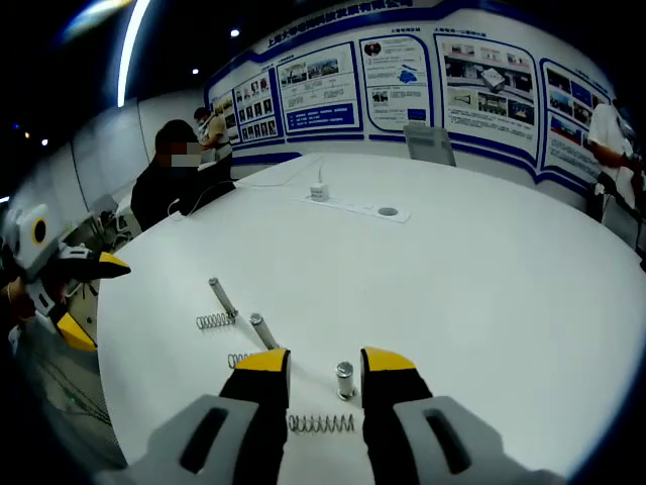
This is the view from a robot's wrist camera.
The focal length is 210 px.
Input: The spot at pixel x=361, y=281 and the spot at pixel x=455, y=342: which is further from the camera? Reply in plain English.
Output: Farther: the spot at pixel x=361, y=281
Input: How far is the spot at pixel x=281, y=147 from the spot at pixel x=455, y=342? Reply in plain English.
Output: Approximately 3.26 metres.
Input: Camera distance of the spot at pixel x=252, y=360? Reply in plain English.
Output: Depth: 0.08 metres.
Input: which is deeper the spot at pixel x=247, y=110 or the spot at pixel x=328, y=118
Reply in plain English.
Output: Probably the spot at pixel x=247, y=110.
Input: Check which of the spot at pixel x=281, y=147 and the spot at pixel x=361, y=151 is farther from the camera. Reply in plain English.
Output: The spot at pixel x=281, y=147 is farther.
